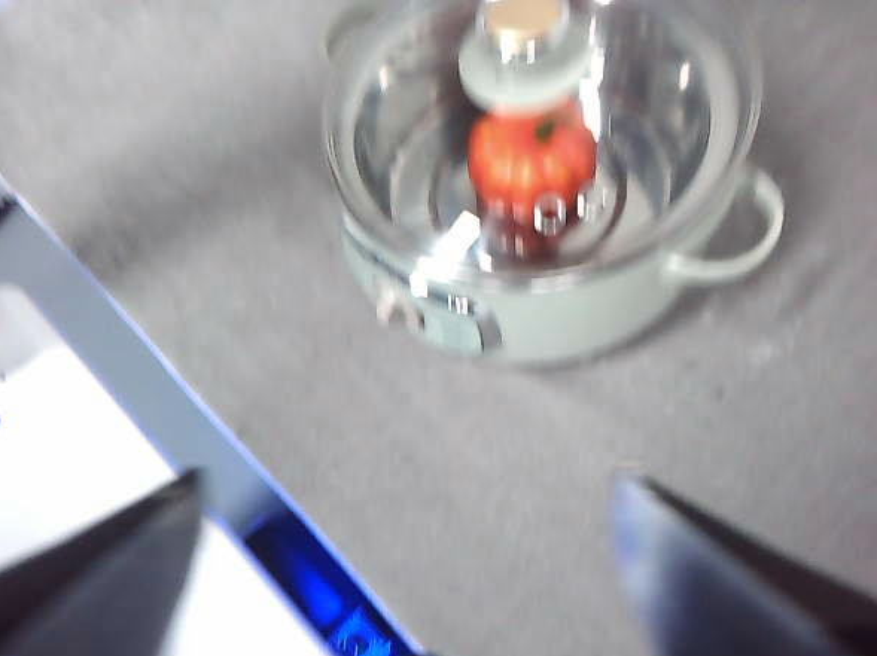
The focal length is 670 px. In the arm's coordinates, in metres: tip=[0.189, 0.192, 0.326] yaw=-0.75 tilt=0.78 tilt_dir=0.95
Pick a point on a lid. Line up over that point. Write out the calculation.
Lid: pixel (521, 142)
Spot straight below the gripper: (468, 592)
Gap right in the picture ≈ 0.042 m
Gap up in the picture ≈ 0.257 m
Picture right, in the arm's axes = (cos(yaw), sin(yaw)) = (cos(-0.75), sin(-0.75)) = (0.732, -0.682)
Picture up, in the arm's axes = (-sin(yaw), cos(yaw)) = (0.682, 0.732)
Move = gap right × picture right + gap up × picture up = 0.042 × (0.732, -0.682) + 0.257 × (0.682, 0.732) = (0.206, 0.159) m
Target = tip + move = (0.189, 0.192) + (0.206, 0.159) = (0.395, 0.351) m
Length of the move = √(0.206² + 0.159²) = 0.260 m
Lined up already (within 0.02 m)? 0.260 ≥ 0.02, so no
